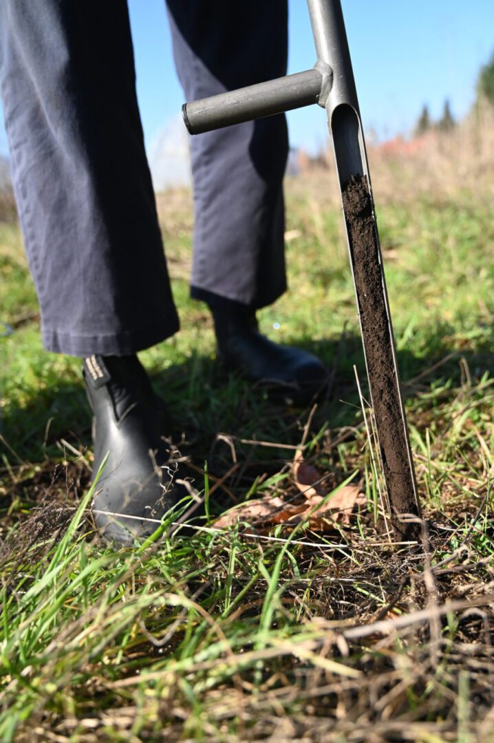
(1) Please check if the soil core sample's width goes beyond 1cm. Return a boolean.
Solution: true
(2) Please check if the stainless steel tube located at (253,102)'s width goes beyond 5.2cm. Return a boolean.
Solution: false
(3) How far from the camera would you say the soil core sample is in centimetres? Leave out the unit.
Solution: 62.4
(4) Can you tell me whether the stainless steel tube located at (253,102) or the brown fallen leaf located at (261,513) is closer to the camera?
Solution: stainless steel tube
